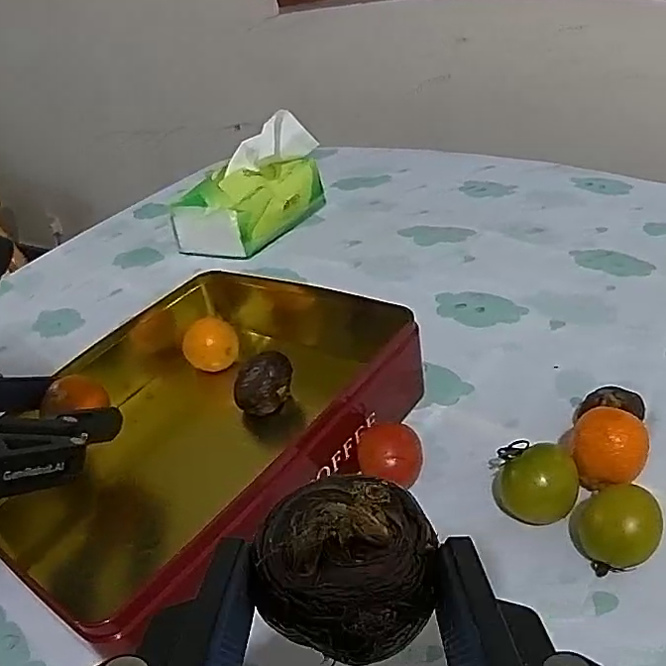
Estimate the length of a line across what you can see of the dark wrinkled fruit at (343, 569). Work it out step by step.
Actual size ≈ 3.9 cm
Endpoints: (343, 476), (343, 664)
Size in pixels = 664 - 476 = 188 px
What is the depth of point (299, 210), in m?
0.584
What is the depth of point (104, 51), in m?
1.314
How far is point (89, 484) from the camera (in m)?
0.332
